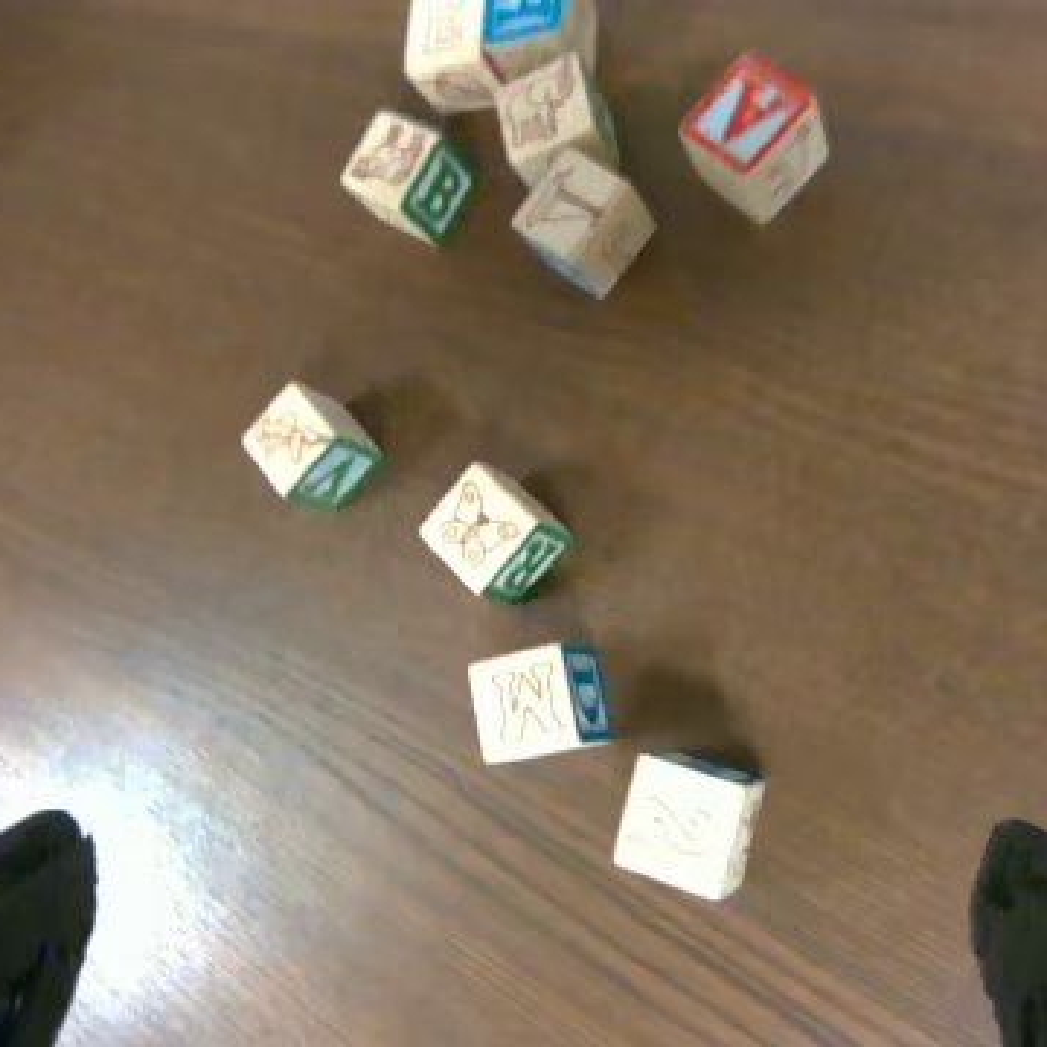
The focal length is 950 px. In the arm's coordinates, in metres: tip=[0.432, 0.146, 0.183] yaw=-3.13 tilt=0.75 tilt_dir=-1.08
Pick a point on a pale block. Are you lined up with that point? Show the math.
Pale block: at (690, 812)
Going straight down, the gripper lands at: (799, 779)
Gap right in the image ≈ -0.024 m
Gap up in the image ≈ -0.009 m
Image right, in the arm's axes = (cos(yaw), sin(yaw)) = (cos(-3.13), sin(-3.13)) = (-1.000, -0.012)
Image up, in the arm's axes = (-sin(yaw), cos(yaw)) = (0.012, -1.000)
Move = gap right · image right + gap up · image up = -0.024 · (-1.000, -0.012) + (-0.009) · (0.012, -1.000) = (0.024, 0.009) m
New position = tip + move = (0.432, 0.146) + (0.024, 0.009) = (0.456, 0.155) m
Length of the move = √(0.024² + 0.009²) = 0.026 m
Lined up (within 0.02 m)? 0.026 ≥ 0.02, so no
